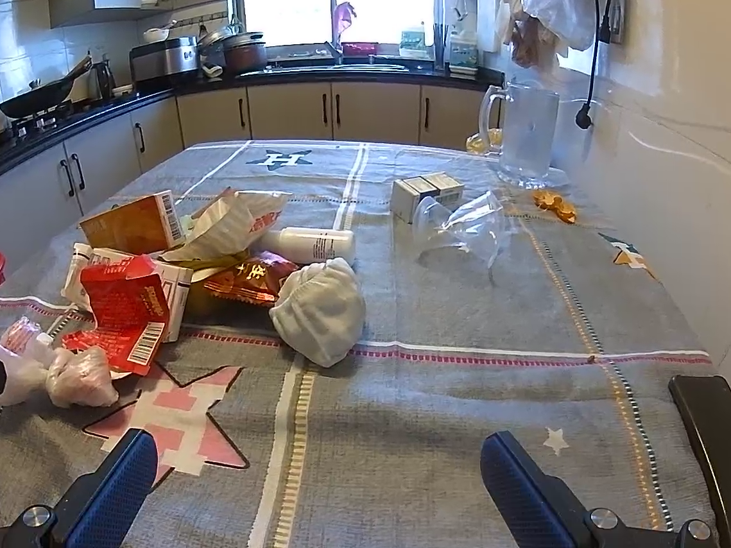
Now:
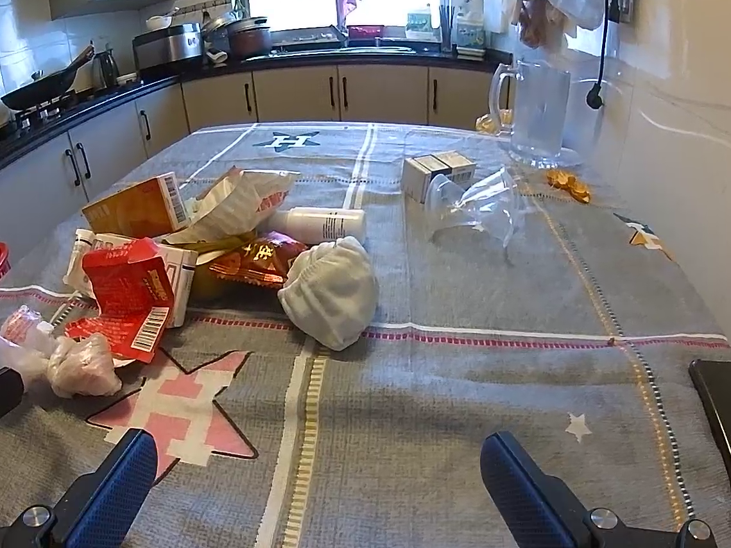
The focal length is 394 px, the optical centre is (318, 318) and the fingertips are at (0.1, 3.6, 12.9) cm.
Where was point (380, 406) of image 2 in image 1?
[365, 420]
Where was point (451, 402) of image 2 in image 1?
[433, 416]
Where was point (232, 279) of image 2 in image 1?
[225, 297]
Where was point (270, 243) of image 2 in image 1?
[262, 263]
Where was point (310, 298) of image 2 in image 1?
[300, 317]
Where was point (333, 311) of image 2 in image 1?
[322, 330]
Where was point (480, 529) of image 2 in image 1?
[460, 536]
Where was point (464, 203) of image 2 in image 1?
[451, 224]
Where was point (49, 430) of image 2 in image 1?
[46, 438]
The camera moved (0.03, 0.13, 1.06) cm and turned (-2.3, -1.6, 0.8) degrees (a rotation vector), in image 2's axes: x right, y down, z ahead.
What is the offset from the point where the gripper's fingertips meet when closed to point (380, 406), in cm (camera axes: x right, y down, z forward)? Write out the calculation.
Match in image 1: (365, 420)
Lens distortion: small
Without the rotation = (365, 420) rotated by (2.3, 1.6, -0.8) degrees = (377, 403)
Shift in x = 377 - 380 = -3 px, too small to triangulate
Depth by eye ≈ 18.3 cm
Right of the camera ≈ 3.0 cm
Down from the camera ≈ 4.2 cm
Offset = (right, down, depth) - fingertips = (3.0, 4.2, 18.3) - (0.1, 3.6, 12.9) = (2.9, 0.6, 5.4) cm
Would the fingertips close on that exact spot? no
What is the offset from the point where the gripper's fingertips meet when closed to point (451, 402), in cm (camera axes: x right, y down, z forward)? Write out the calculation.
Match in image 1: (433, 416)
Lens distortion: small
Without the rotation = (433, 416) rotated by (2.3, 1.6, -0.8) degrees = (445, 398)
Shift in x = 445 - 451 = -6 px, too small to triangulate
Depth by eye ≈ 18.2 cm
Right of the camera ≈ 6.5 cm
Down from the camera ≈ 4.1 cm
Offset = (right, down, depth) - fingertips = (6.5, 4.1, 18.2) - (0.1, 3.6, 12.9) = (6.4, 0.5, 5.3) cm
Would the fingertips close on that exact spot? no
